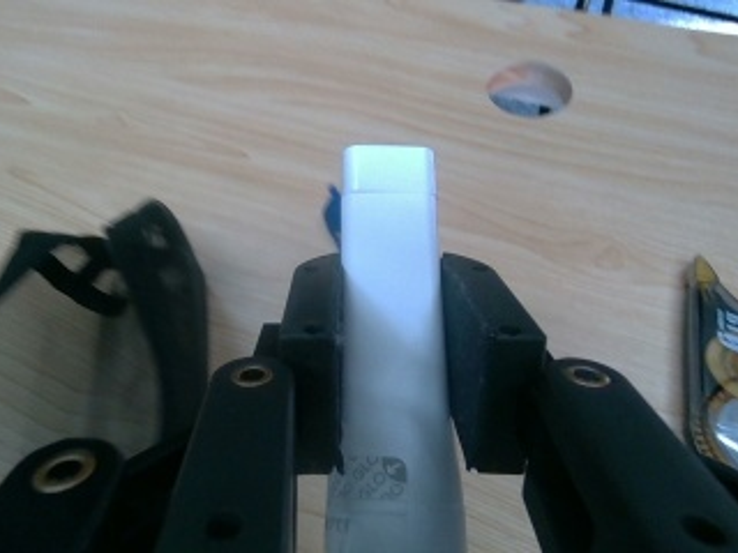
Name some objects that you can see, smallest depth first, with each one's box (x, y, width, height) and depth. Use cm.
1. black strap: [106, 200, 102, 240]; 18.9 cm
2. black strap: [35, 237, 92, 79]; 23.0 cm

